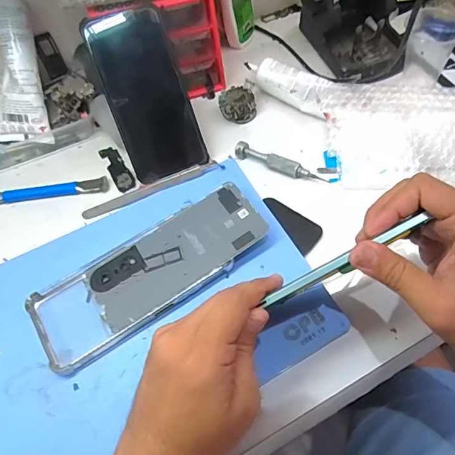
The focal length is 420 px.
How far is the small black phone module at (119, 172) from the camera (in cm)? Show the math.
Edges: (107, 147), (129, 190)
Actual size across the view ≈ 5.3 cm
Size in the image = √((129 − 107)² + (190 − 147)²) = 48 px
Distance = focal length × actual size / size in the image = 420 × 5.3 / 48 = 46.4 cm
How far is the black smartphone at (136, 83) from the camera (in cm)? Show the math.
Edges: (116, 11), (175, 174)
Actual size across the view ≈ 17.6 cm
Size in the image = √((175 − 116)² + (174 − 11)²) = 173 px
Distance = focal length × actual size / size in the image = 420 × 17.6 / 173 = 42.7 cm
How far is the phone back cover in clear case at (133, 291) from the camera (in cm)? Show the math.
Edges: (39, 341), (256, 210)
Actual size across the view ≈ 22.7 cm
Size in the image = √((256 − 39)² + (341 − 210)²) = 253 px
Distance = focal length × actual size / size in the image = 420 × 22.7 / 253 = 37.7 cm
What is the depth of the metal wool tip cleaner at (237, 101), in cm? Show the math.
Edges: (245, 78), (245, 123)
Actual size across the view ≈ 5.3 cm
Size in the image = 123 − 78 = 45 px
Distance = focal length × actual size / size in the image = 420 × 5.3 / 45 = 49.5 cm
